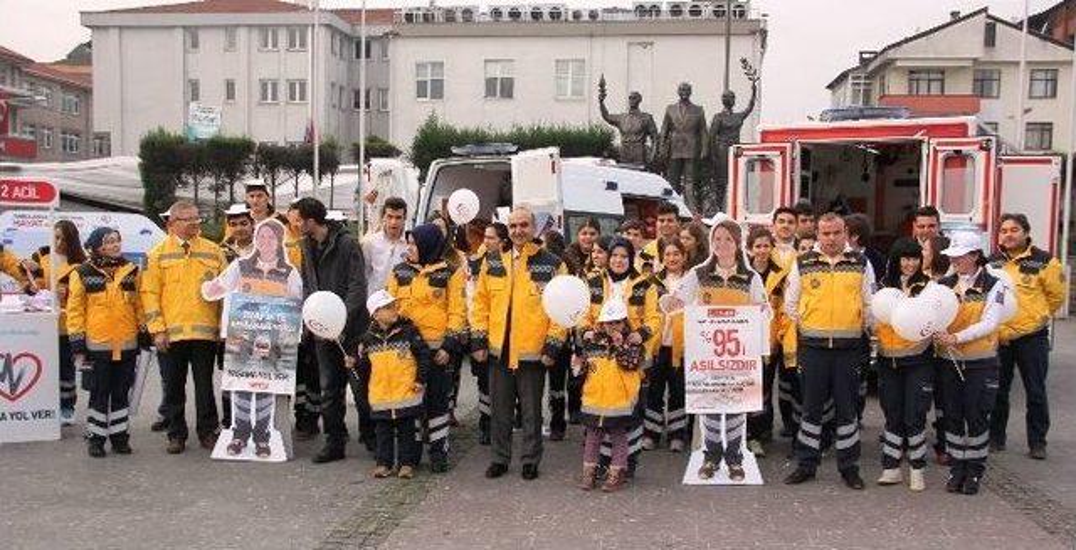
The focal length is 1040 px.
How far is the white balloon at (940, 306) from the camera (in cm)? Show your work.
Endpoints: (929, 282), (953, 321)
Real size ≈ 28.6 cm
Apparent size = √((953 - 929)² + (321 - 282)²) = 46 px
Depth = focal length · real size / apparent size = 1040 · 28.6 / 46 = 646.6 cm
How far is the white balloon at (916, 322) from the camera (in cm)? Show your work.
Endpoints: (889, 320), (936, 320)
Real size ≈ 28.4 cm
Apparent size = 936 - 889 = 47 px
Depth = focal length · real size / apparent size = 1040 · 28.4 / 47 = 628.4 cm
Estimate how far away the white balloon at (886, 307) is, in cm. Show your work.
Endpoints: (895, 288), (875, 321)
Real size ≈ 24.5 cm
Apparent size = √((895 - 875)² + (321 - 288)²) = 39 px
Depth = focal length · real size / apparent size = 1040 · 24.5 / 39 = 653.3 cm
